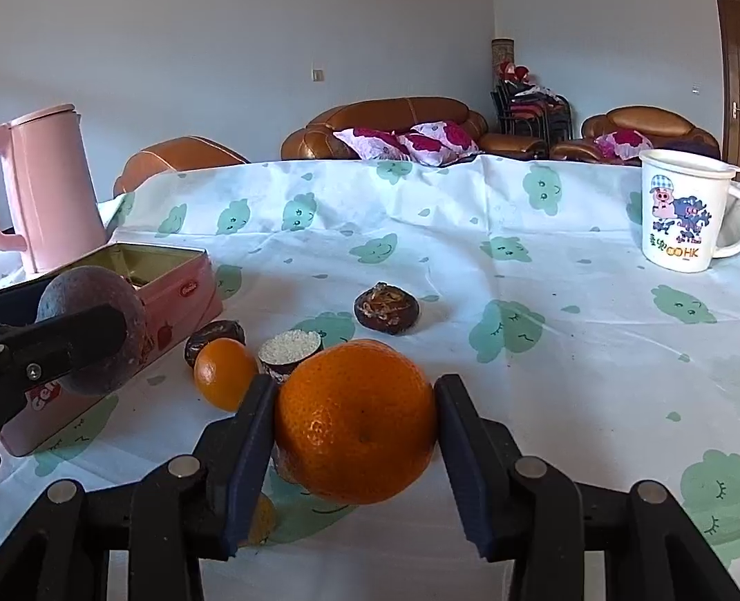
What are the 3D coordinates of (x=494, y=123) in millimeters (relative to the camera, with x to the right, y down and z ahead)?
(1358, -1888, 4151)

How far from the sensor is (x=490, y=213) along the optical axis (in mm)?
436

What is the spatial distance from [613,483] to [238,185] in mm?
537

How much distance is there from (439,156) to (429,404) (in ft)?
9.496

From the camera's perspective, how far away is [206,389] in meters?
0.202

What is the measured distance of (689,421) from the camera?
0.529 feet

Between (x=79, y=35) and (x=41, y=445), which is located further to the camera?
(x=79, y=35)

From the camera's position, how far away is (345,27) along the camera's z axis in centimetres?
281.3

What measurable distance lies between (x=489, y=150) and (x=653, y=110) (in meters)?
1.683

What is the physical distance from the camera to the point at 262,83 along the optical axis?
100.25 inches

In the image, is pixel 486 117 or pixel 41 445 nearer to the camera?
pixel 41 445

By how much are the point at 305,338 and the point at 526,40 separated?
487.1 centimetres

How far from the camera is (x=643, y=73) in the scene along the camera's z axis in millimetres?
3007

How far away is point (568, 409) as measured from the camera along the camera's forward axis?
185 mm

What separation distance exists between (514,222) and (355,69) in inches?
122.30

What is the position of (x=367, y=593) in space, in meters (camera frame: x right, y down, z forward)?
(0.000, 0.098, 0.117)

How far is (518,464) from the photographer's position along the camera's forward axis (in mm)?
79

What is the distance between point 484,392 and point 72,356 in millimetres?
178

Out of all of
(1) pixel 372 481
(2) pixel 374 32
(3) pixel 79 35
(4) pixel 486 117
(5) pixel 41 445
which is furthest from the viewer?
(4) pixel 486 117

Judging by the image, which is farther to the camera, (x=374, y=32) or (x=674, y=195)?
(x=374, y=32)

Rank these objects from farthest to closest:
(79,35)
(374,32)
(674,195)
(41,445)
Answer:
(374,32), (79,35), (674,195), (41,445)

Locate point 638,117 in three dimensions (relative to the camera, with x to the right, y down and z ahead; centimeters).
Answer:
(243.0, -159.3, 298.7)

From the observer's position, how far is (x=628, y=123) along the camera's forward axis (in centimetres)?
303.4
